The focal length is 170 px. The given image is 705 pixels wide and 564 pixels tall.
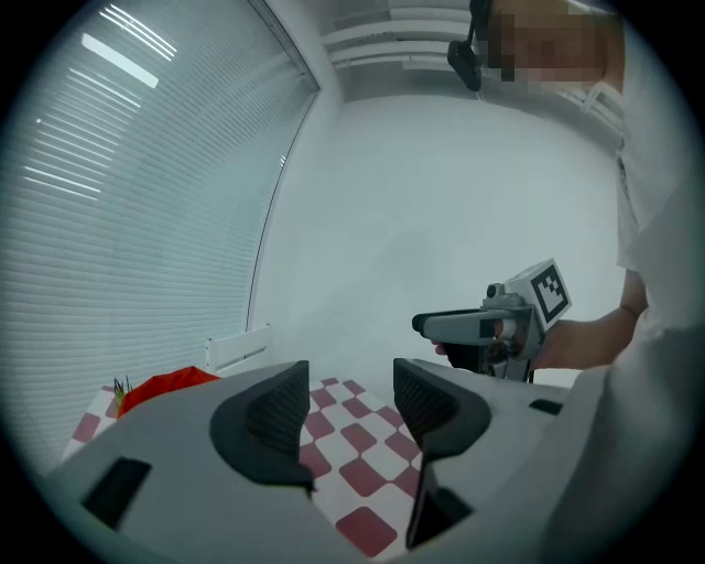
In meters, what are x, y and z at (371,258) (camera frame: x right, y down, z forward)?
(0.092, -0.118, 0.812)

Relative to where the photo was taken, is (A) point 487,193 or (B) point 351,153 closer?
(A) point 487,193

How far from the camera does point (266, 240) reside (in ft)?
2.304

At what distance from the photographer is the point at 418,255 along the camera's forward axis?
0.745 meters

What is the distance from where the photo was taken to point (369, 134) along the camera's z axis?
2.880 feet

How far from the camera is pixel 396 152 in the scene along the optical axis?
2.671 feet

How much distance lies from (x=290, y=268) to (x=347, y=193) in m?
0.533

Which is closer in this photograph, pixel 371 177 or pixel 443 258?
pixel 443 258

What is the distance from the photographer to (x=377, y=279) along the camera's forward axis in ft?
2.612

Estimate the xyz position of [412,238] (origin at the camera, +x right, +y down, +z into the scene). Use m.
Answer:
(0.284, -0.209, 0.757)

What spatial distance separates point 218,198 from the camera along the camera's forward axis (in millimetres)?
468

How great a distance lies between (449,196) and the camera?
0.712 meters

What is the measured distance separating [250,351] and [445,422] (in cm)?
82.2

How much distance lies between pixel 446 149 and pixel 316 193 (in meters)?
0.818

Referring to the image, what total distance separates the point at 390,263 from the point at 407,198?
353 mm

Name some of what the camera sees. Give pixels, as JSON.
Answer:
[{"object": "container", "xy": [166, 387]}]

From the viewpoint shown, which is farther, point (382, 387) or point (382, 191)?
point (382, 191)

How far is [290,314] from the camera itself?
0.919 m
